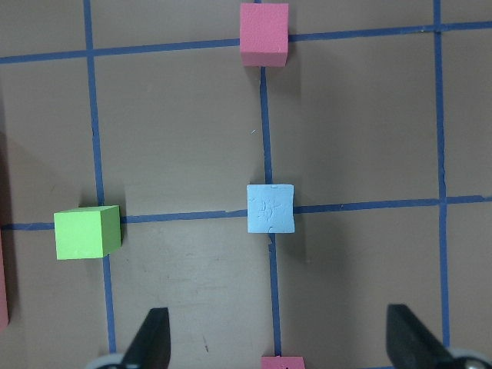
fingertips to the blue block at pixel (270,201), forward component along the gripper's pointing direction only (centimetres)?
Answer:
approximately 28.8 cm
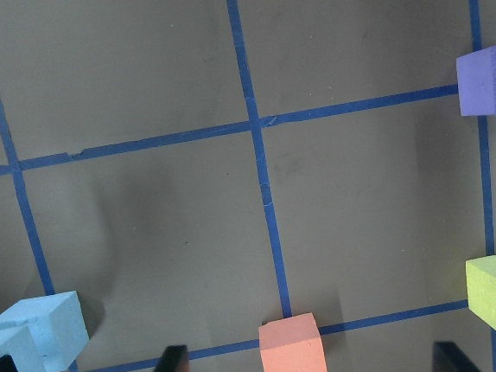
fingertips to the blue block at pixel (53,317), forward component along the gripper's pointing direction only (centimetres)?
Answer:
approximately 21.4 cm
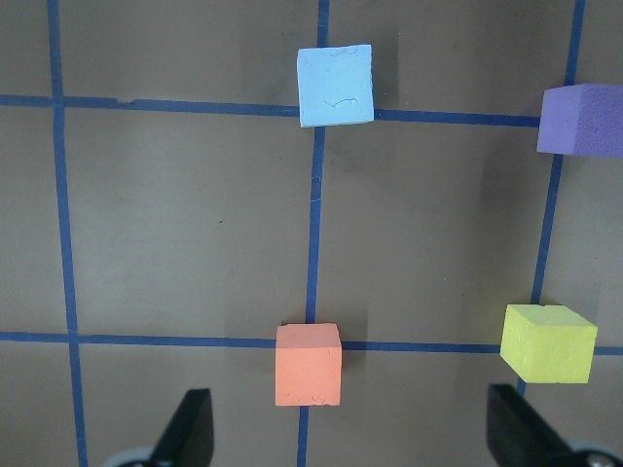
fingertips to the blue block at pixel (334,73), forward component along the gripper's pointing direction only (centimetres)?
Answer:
approximately 22.8 cm
